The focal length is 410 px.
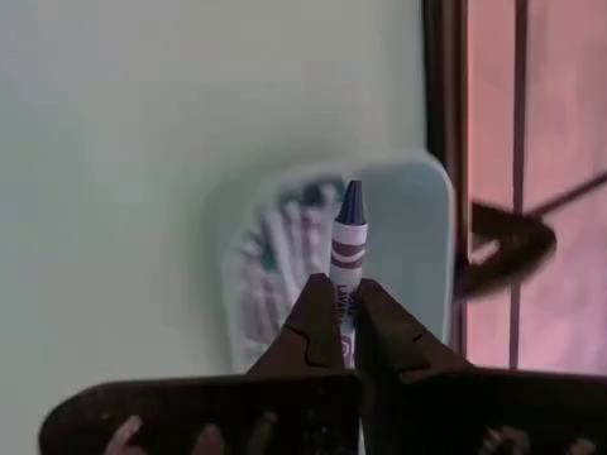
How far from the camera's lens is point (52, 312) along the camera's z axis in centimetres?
15.0

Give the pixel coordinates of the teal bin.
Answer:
[404, 240]

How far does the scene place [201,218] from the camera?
171 millimetres

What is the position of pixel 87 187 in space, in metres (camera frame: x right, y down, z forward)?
(-0.078, -0.014, 0.148)

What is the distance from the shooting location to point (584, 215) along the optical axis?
72.06 inches

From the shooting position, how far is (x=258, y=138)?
0.178 m

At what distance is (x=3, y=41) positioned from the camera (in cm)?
12.9

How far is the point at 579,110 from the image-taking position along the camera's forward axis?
1.632 m

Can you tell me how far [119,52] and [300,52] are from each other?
7.5cm

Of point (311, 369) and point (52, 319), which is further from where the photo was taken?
point (52, 319)

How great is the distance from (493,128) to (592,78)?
664 mm

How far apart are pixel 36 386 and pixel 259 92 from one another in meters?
0.143

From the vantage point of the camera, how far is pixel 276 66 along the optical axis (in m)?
0.176

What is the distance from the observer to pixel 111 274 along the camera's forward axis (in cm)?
15.7

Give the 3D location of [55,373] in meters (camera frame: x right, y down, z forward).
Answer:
(-0.094, 0.055, 0.153)

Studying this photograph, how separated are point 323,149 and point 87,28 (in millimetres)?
104

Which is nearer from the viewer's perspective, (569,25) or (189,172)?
(189,172)

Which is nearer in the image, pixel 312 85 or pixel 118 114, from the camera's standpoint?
pixel 118 114
